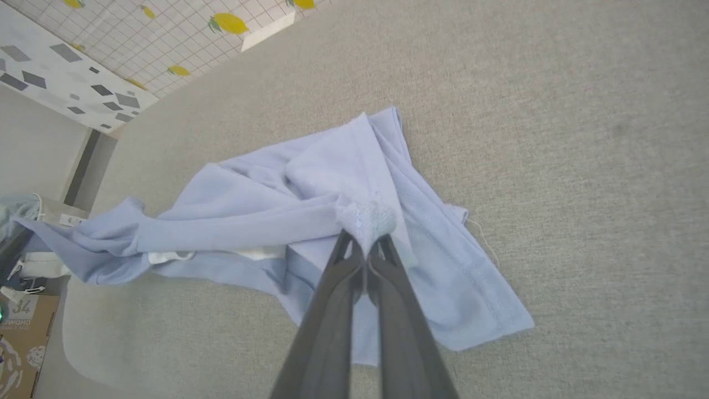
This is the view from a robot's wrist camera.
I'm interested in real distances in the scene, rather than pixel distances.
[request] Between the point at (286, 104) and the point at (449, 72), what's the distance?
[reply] approximately 17.4 cm
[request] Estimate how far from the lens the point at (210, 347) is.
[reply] approximately 25.4 cm
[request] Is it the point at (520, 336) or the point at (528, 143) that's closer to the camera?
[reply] the point at (520, 336)
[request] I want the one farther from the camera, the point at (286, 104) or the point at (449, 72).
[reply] the point at (286, 104)
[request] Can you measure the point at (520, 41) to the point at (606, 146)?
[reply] approximately 10.4 cm
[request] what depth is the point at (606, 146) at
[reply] approximately 16.2 cm
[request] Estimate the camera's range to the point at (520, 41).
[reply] approximately 20.7 cm
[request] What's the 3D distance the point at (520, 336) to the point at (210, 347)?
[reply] approximately 25.9 cm
